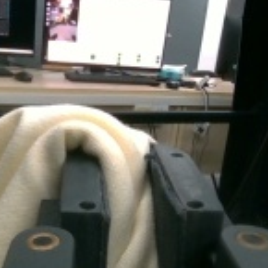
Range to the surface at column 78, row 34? 6 ft
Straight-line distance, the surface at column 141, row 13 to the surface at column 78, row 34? 1 ft
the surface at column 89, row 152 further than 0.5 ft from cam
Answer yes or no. No
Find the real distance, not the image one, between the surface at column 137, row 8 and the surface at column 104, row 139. 6 ft
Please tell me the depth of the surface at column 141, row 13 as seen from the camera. 7 ft
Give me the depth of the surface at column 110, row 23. 6 ft
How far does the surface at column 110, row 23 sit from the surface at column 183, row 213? 6 ft
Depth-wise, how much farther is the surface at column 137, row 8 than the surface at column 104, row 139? 6 ft
